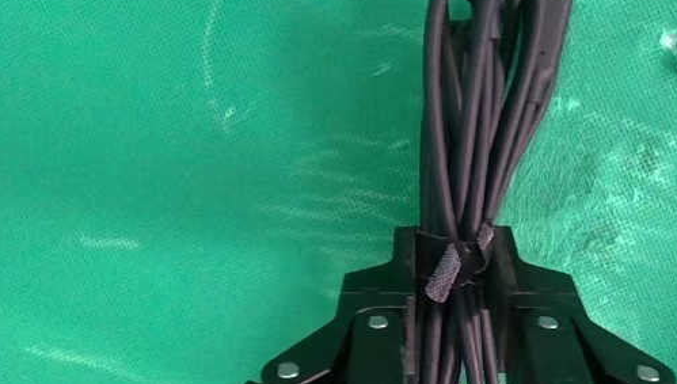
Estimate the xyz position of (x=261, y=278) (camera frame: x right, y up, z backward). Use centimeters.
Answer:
(-2.3, -2.7, -18.3)

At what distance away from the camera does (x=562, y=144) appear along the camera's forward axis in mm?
161

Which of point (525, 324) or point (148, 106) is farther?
point (148, 106)

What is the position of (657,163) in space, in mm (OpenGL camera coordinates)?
(89, 8, -156)

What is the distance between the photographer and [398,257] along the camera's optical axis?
0.481 ft

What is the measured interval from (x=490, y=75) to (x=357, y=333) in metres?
0.07

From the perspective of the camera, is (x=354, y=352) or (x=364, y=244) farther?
(x=364, y=244)

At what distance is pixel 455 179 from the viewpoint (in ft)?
0.47

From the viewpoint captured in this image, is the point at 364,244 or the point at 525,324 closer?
the point at 525,324

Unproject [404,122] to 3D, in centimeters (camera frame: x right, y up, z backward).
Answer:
(1.9, 2.0, -16.9)

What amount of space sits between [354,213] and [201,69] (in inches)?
2.36

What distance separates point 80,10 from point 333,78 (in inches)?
2.94

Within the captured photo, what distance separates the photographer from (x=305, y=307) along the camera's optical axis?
181 mm

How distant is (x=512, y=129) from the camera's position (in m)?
0.14

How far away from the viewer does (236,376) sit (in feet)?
0.62

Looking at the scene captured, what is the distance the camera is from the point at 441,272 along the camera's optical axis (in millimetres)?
142

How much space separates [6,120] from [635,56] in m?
0.18

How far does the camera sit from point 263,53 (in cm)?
17.5

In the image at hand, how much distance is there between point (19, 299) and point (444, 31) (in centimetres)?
15.5

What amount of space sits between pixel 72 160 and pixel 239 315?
67 millimetres

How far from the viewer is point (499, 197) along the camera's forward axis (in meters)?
0.15
